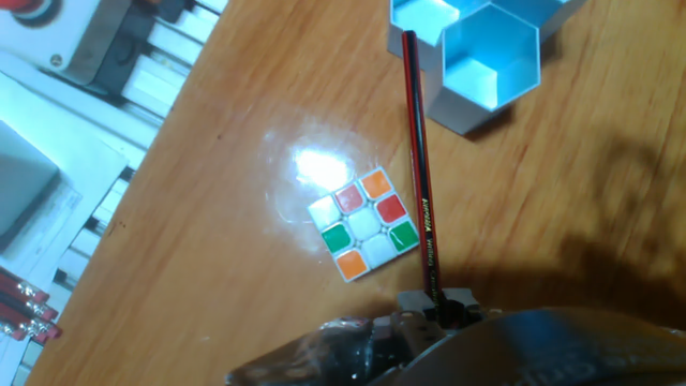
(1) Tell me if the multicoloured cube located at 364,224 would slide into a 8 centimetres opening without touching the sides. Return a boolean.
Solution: true
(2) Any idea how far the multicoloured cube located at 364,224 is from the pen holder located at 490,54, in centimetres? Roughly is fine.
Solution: About 15 centimetres, straight-line.
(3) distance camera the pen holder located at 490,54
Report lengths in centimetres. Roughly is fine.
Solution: The pen holder located at 490,54 sits about 34 centimetres away.
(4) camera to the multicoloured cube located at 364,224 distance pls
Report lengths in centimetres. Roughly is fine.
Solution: It's about 30 centimetres away.
